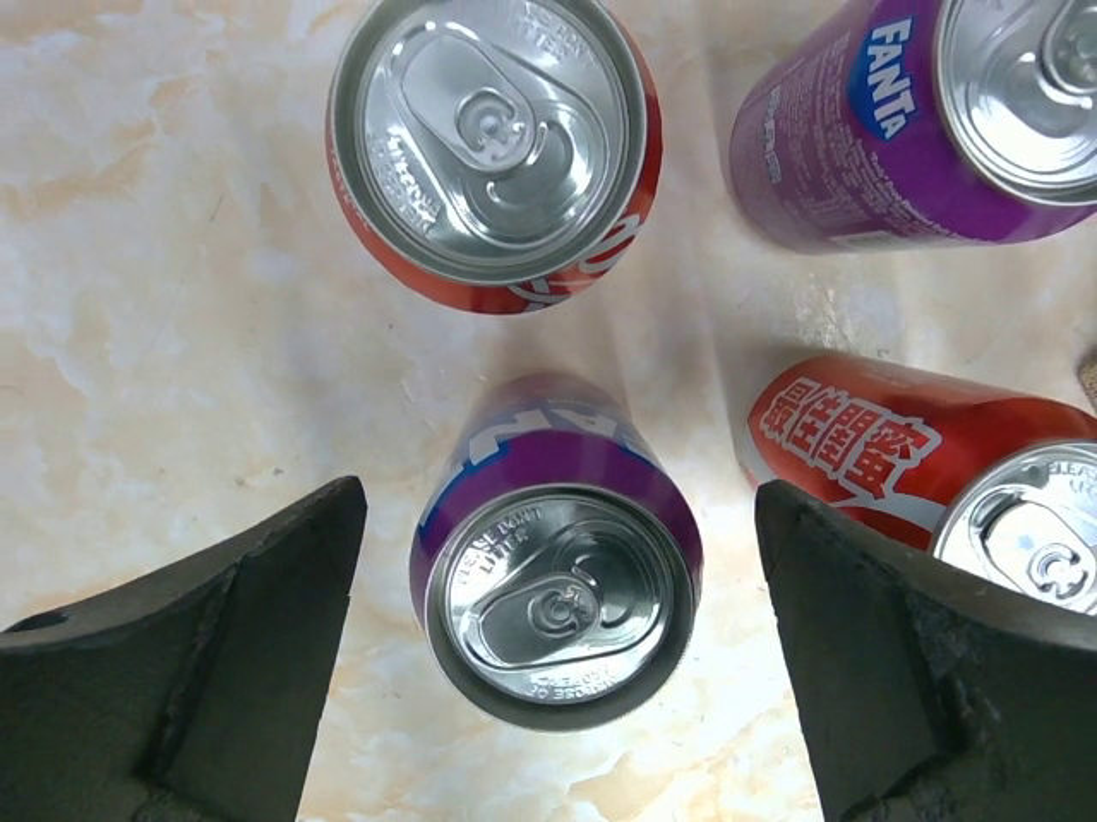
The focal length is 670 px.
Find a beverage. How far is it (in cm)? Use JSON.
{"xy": [497, 127], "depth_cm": 11.4}
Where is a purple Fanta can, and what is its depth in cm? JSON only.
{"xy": [557, 547], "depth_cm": 13.0}
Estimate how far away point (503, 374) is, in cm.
23.8
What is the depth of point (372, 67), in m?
0.112
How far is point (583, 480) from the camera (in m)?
0.130
